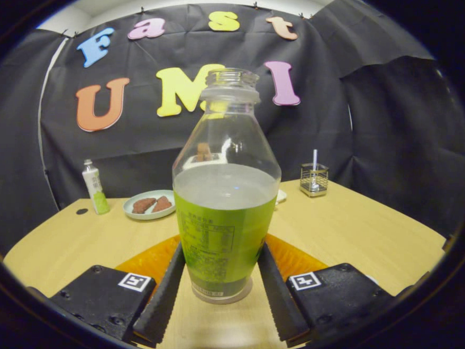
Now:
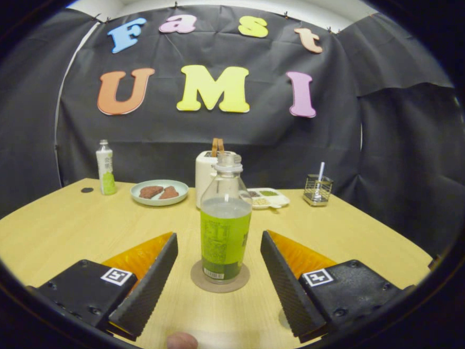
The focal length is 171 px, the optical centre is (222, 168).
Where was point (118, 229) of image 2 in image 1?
[117, 247]
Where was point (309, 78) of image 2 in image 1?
[288, 65]
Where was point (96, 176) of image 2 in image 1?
[88, 196]
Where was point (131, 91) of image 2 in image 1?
[109, 104]
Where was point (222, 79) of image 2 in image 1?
[199, 79]
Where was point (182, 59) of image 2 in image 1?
[156, 64]
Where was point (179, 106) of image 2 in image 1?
[159, 113]
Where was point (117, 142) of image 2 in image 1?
[104, 158]
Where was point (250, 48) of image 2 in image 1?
[224, 43]
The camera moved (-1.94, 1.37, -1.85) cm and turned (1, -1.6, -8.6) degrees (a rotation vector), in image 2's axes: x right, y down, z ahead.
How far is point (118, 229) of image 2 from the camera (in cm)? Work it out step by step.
In image 1: (117, 247)
Lens distortion: too large to triangulate
Depth by eye ~ 29.2 cm
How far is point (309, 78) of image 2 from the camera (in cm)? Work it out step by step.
In image 1: (288, 65)
Lens distortion: too large to triangulate
Depth by eye ~ 70.1 cm
